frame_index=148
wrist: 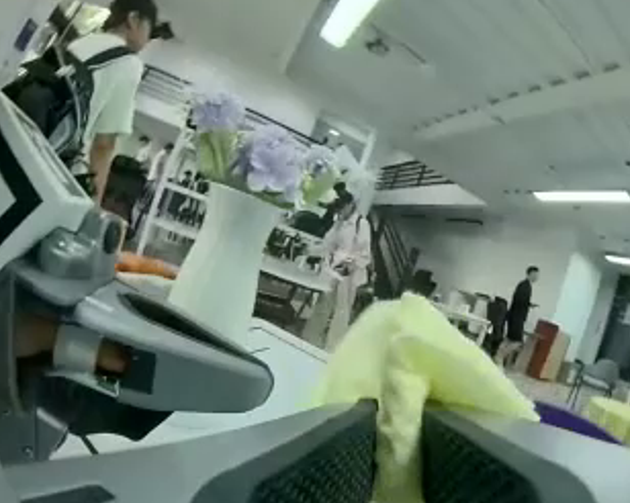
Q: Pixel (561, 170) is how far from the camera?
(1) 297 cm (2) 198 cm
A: 1
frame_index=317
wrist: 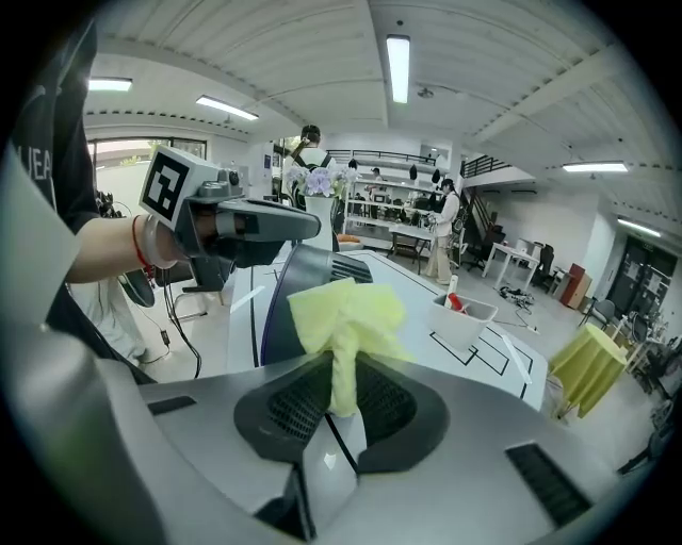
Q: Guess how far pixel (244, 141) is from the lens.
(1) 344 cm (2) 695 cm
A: 1
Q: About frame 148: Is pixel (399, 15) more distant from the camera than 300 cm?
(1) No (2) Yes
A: 1
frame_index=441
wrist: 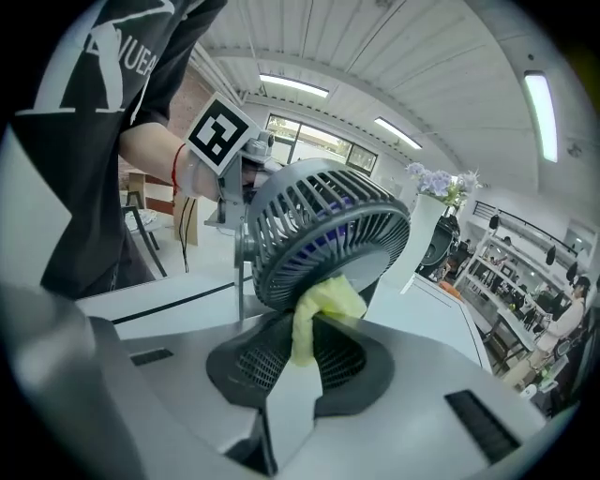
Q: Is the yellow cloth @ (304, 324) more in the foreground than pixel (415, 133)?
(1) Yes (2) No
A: 1
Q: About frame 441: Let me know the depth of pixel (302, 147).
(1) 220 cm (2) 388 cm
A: 2
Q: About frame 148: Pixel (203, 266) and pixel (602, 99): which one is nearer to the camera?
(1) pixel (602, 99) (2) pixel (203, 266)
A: 2
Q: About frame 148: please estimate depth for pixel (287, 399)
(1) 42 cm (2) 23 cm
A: 1
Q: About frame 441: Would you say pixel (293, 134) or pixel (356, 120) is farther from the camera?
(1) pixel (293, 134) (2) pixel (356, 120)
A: 1
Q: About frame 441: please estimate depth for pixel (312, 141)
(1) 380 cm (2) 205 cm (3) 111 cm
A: 1
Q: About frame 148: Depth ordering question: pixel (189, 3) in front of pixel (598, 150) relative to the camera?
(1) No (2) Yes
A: 1
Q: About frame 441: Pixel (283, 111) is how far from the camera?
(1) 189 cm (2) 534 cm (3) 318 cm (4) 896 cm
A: 3
